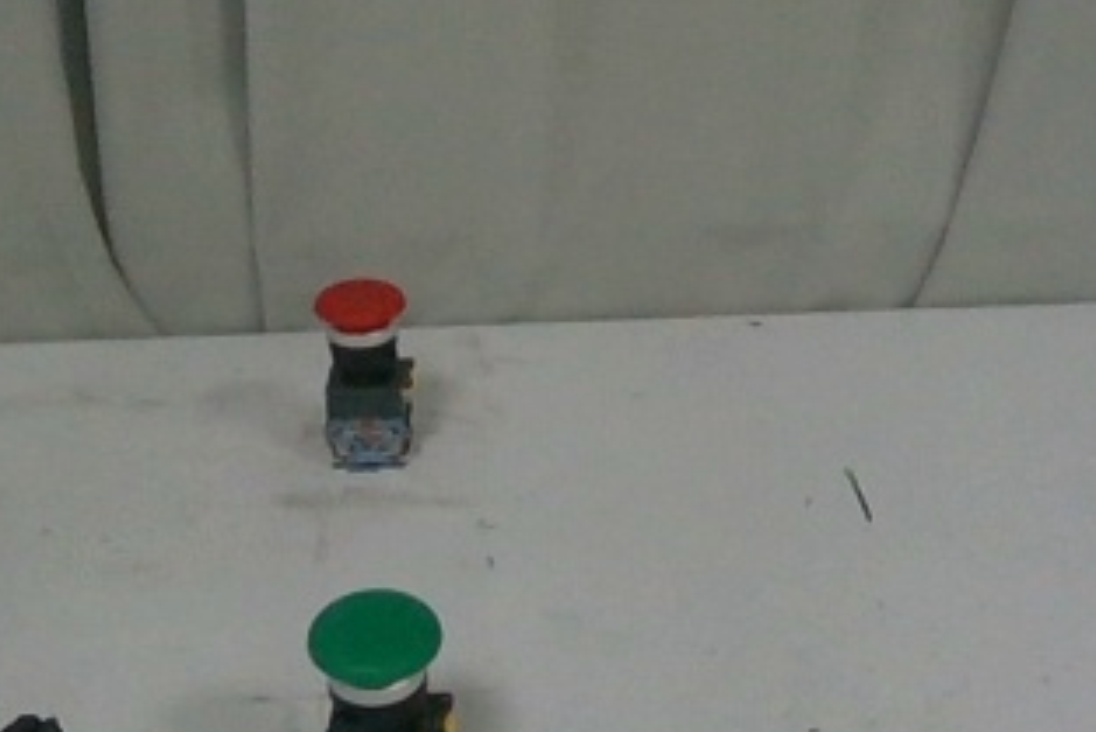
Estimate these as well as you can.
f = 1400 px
1. If the image is covered over from the top downward, is the green button at (376, 639) hidden before the red-capped button at (351, 306)?
no
2. Is it true that the red-capped button at (351, 306) is closer to the camera than the green button at (376, 639)?
no
3. Would the red-capped button at (351, 306) need a longer hook than the green button at (376, 639) to pull it in to the camera?
yes
4. Reading the photo as a north-up map, which of the green button at (376, 639) or the red-capped button at (351, 306) would you reach first when walking in from its northern edge?
the red-capped button
